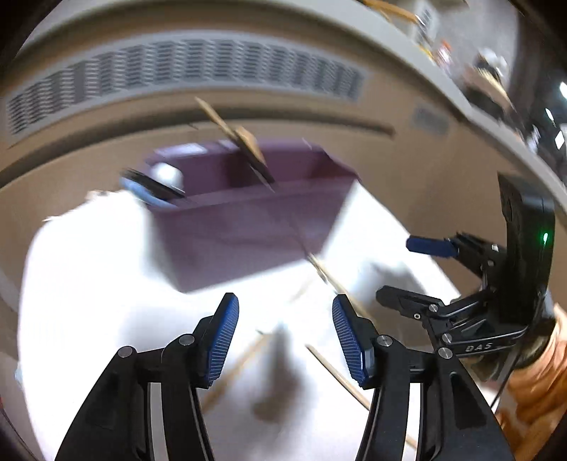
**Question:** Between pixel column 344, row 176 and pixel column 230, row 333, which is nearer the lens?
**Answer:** Pixel column 230, row 333.

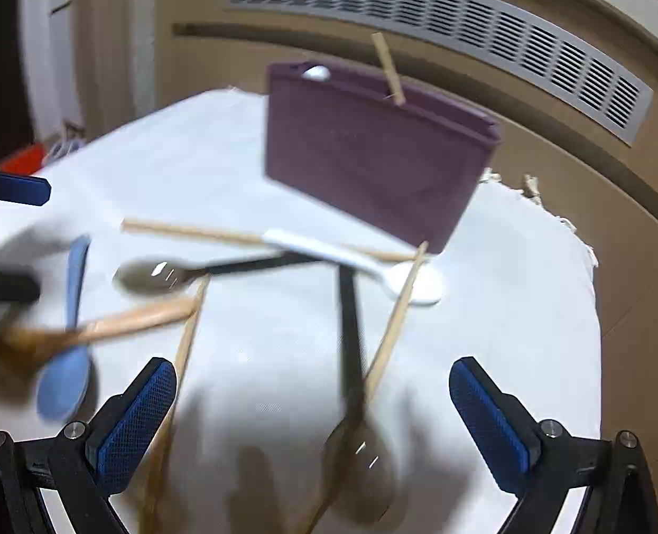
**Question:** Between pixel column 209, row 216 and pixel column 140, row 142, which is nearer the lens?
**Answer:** Pixel column 209, row 216.

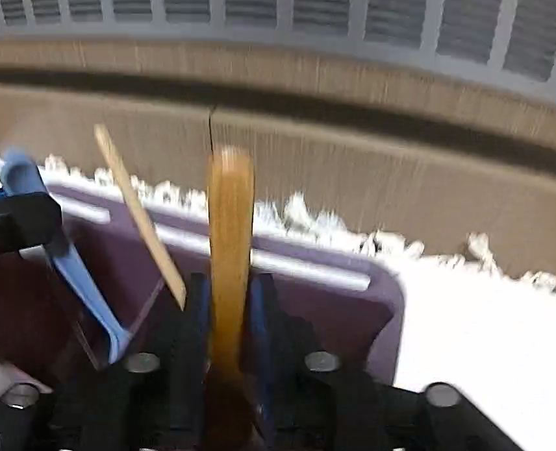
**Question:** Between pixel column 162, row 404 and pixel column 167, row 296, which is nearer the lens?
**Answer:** Pixel column 162, row 404.

